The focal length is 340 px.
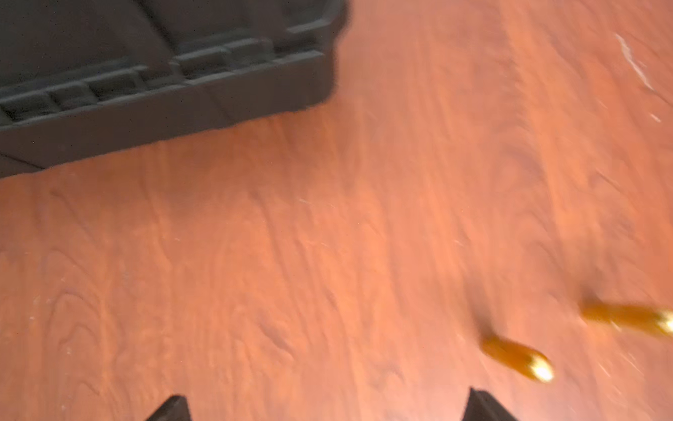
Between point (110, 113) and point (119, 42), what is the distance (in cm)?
7.6

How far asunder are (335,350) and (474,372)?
0.11 m

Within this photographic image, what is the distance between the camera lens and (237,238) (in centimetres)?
30.2

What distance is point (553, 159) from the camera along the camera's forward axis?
0.970 feet

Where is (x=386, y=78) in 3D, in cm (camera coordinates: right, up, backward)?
(4.7, 11.7, -32.2)

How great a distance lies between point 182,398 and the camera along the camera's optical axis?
0.307ft

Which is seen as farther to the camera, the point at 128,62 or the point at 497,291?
the point at 497,291

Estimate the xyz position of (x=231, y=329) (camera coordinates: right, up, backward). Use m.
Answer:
(-0.090, -0.096, -0.287)

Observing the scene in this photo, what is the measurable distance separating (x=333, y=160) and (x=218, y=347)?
0.596 feet

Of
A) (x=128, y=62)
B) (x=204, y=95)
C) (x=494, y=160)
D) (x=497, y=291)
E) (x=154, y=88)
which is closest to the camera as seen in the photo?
(x=128, y=62)

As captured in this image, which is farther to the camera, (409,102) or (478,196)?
(409,102)

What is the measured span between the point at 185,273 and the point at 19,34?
191 millimetres

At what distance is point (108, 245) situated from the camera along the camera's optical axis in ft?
1.02

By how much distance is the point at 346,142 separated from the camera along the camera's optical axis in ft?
1.02

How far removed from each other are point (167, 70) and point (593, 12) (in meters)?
0.37

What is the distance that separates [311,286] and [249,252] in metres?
0.06

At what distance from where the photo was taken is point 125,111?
0.804 ft

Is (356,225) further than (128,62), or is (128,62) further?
(356,225)

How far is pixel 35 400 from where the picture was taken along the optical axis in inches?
11.36

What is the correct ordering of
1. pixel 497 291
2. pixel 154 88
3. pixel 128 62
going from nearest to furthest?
1. pixel 128 62
2. pixel 154 88
3. pixel 497 291

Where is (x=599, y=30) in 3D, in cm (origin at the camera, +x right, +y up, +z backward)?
(24.2, 15.5, -31.5)

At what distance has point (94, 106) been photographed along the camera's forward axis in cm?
22.3

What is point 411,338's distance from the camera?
0.28m
